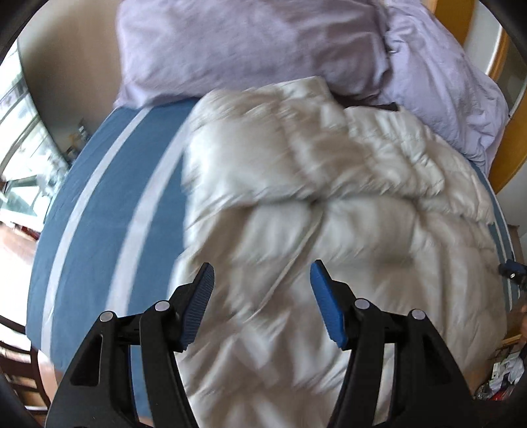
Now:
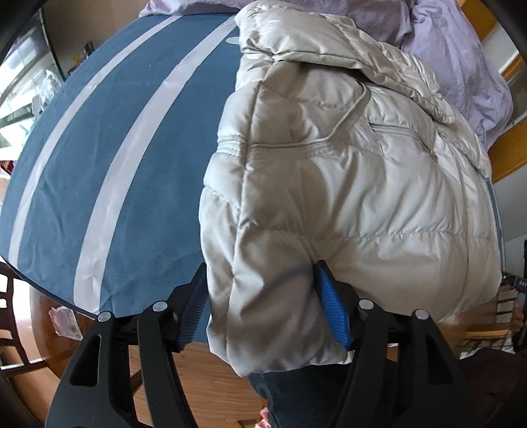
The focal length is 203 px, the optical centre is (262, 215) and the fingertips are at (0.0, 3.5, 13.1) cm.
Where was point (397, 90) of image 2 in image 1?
[363, 193]
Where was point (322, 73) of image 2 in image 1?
[266, 211]
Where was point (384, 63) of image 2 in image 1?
[347, 162]
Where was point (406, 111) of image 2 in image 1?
[369, 228]
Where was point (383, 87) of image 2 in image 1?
[345, 197]
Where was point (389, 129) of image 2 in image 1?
[343, 266]
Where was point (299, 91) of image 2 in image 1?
[236, 250]
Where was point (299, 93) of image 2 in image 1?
[236, 253]
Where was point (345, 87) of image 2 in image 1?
[292, 223]
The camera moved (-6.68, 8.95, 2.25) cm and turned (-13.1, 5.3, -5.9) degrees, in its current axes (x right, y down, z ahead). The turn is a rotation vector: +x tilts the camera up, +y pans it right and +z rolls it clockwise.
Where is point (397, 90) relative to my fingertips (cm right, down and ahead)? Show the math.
In image 1: (363, 193)
Lens distortion: too large to triangulate
Depth by eye: about 16.1 cm
Right of the camera: about 15.6 cm
Down from the camera: about -14.5 cm
From the fingertips = (right, down, depth) - fingertips = (15.6, -14.5, 16.1) - (0.0, 3.5, 13.1) = (15.6, -18.0, 3.0) cm
Between the fingers? no
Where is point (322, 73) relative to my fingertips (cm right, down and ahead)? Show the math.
In image 1: (266, 211)
Lens distortion: too large to triangulate
Depth by eye: about 15.0 cm
Right of the camera: about 5.6 cm
Down from the camera: about -13.3 cm
From the fingertips = (right, down, depth) - fingertips = (5.6, -13.3, 15.0) - (0.0, 3.5, 13.1) = (5.6, -16.8, 1.9) cm
Between the fingers? no
